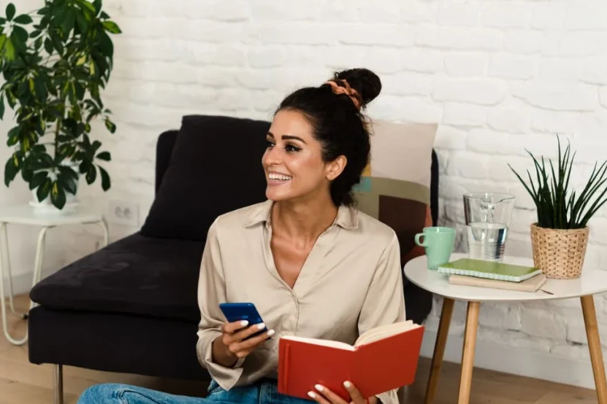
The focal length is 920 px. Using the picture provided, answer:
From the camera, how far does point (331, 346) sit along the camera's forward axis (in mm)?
1680

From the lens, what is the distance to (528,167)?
307 centimetres

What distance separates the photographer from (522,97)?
3.04 metres

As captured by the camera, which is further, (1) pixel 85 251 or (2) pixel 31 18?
(1) pixel 85 251

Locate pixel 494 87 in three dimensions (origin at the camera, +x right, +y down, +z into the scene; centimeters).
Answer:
(64, -38, 308)

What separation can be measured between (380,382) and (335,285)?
344 millimetres

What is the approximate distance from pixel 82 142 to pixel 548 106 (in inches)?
66.3

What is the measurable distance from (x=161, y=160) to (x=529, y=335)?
1.40 metres

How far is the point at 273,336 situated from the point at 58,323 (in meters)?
0.80

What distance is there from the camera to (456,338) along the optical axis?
128 inches

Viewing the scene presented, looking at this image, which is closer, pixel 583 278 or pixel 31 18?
pixel 583 278

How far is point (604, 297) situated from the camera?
299 cm

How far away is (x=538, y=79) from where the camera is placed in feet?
9.86

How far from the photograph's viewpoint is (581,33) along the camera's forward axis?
292 centimetres

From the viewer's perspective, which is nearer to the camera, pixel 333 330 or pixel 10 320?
pixel 333 330

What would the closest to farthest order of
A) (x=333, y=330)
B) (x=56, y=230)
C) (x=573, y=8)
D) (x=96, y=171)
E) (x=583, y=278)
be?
(x=333, y=330)
(x=583, y=278)
(x=573, y=8)
(x=96, y=171)
(x=56, y=230)

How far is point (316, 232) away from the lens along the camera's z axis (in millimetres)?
2101

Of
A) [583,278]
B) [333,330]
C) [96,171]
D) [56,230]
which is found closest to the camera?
[333,330]

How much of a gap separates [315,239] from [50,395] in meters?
1.18

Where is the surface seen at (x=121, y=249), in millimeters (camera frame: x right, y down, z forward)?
(-573, 148, 2877)

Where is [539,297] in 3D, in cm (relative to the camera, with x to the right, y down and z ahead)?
(58, 23, 226)

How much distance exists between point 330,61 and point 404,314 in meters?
1.52

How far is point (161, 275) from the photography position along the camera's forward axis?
8.60 ft
